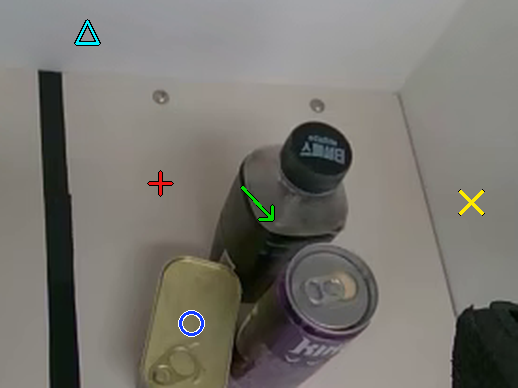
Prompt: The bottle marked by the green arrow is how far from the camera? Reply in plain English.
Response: The bottle marked by the green arrow appears at a camera distance of 45.2cm.

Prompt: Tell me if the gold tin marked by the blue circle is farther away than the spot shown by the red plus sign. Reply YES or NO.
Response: NO.

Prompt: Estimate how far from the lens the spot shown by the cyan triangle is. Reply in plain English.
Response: From the lens, the spot shown by the cyan triangle is about 58.3cm away.

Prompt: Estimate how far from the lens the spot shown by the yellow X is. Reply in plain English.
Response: From the viewpoint of this photo, the spot shown by the yellow X is 59.3cm away.

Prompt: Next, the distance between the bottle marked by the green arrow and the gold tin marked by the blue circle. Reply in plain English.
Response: The Euclidean distance from the bottle marked by the green arrow to the gold tin marked by the blue circle measures 9.2cm.

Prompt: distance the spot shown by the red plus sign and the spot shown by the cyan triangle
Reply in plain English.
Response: The estimated distance from the spot shown by the cyan triangle to the spot shown by the red plus sign is 12.7cm.

